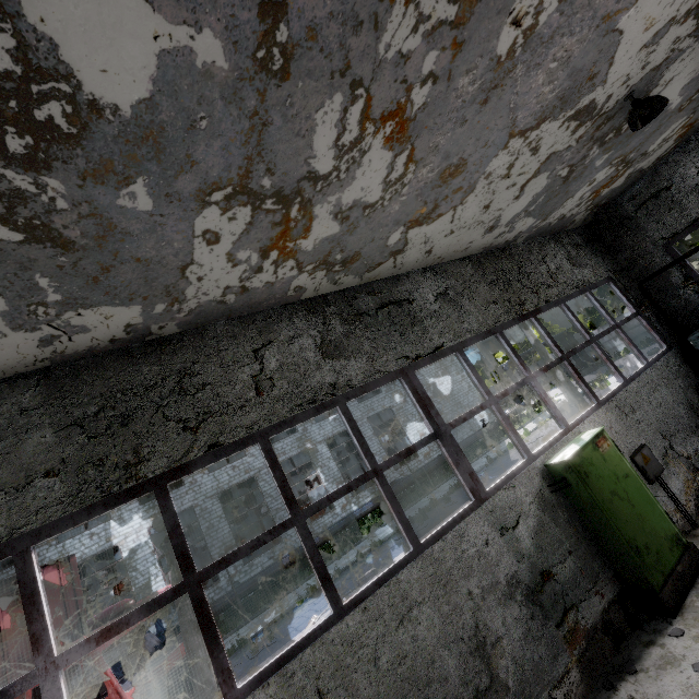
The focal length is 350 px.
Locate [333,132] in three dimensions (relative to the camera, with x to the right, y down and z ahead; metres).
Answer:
(-0.16, -2.12, 3.42)

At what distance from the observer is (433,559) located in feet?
15.8

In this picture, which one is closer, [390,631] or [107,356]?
[390,631]

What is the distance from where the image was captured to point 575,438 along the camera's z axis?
6.66 metres

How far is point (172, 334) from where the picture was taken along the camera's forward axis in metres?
5.05

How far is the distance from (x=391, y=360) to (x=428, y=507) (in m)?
16.6

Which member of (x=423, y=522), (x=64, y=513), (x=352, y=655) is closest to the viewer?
(x=64, y=513)

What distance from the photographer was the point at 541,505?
5.78m

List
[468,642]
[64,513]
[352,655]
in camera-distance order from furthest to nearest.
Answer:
[468,642]
[352,655]
[64,513]

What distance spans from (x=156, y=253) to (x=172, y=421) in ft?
7.00

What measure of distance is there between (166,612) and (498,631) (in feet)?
80.2

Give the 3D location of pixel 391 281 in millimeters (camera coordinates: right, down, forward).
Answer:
(845, -1373, 7027)

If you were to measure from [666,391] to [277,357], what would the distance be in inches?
364

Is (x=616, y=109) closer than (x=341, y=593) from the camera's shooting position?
Yes

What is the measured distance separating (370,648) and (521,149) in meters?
7.11

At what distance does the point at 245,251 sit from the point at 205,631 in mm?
4265

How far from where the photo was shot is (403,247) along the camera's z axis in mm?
6262

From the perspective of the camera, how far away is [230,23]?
7.52ft

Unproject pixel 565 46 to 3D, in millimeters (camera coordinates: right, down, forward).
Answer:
(2428, -3411, 3934)

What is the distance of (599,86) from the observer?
4.93 meters

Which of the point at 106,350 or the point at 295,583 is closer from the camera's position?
the point at 106,350

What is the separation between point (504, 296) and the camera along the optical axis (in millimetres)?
7996

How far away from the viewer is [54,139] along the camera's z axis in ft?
7.77
